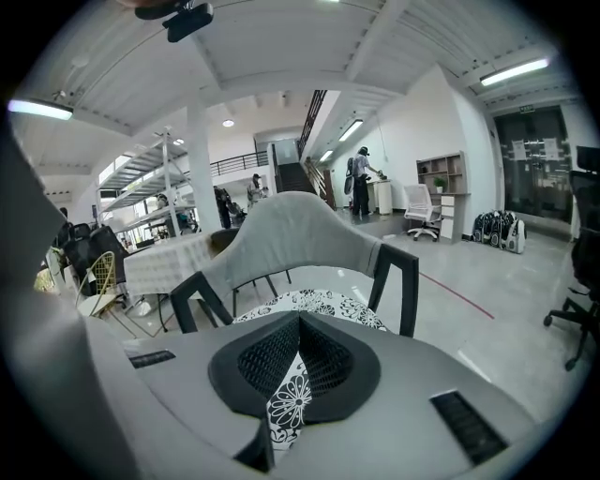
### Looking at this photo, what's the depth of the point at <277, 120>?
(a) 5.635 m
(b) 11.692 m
a

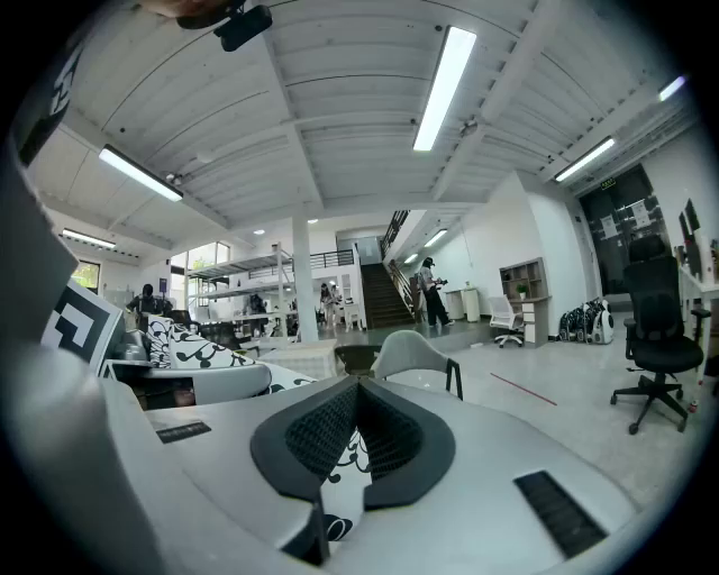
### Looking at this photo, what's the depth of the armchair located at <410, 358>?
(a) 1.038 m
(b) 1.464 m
a

